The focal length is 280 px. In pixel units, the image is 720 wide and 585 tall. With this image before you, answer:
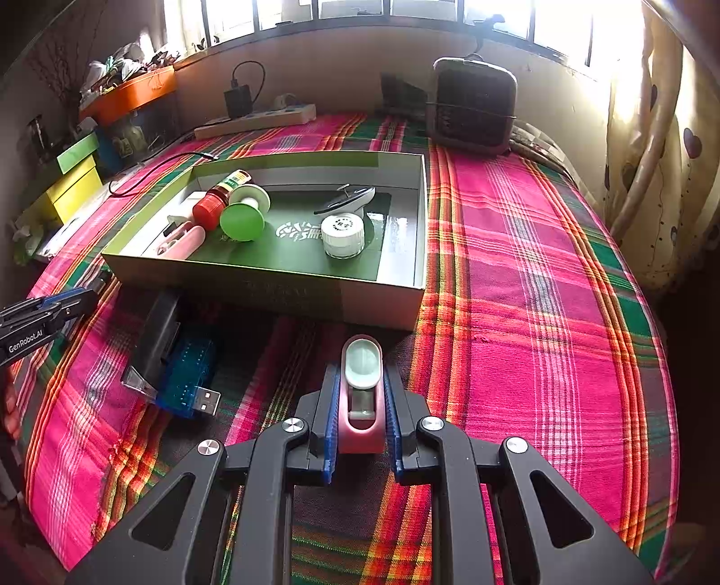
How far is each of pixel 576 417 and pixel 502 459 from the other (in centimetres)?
9.0

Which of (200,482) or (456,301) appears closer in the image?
(200,482)

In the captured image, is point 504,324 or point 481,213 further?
point 481,213

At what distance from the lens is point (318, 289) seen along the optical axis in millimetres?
129

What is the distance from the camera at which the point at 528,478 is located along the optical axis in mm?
50

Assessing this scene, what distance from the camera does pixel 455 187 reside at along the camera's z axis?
0.802 feet

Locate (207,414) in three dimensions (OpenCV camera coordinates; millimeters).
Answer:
(-71, 53, 109)

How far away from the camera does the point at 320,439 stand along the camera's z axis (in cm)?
7.4

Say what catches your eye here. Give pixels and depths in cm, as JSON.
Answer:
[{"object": "blue USB adapter", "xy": [189, 378], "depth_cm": 11.5}, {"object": "white jar", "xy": [343, 235], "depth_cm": 16.5}, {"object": "red-capped bottle", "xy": [216, 202], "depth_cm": 19.2}, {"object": "small heater", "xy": [472, 105], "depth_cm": 26.3}, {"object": "green spool", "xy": [242, 216], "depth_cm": 17.7}]

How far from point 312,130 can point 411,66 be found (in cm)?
23.9

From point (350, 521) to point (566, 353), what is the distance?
14.7cm

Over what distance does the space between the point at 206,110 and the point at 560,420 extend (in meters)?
0.81

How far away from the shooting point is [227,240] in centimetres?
19.8

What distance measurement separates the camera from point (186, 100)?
46.3 centimetres

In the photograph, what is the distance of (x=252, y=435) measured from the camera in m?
0.11

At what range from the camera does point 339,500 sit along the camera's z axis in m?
0.09

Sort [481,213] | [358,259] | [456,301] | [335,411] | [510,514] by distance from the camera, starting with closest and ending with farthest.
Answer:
[510,514]
[335,411]
[456,301]
[358,259]
[481,213]

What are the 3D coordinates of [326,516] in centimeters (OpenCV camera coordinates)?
(-1.3, 8.9, 8.9)
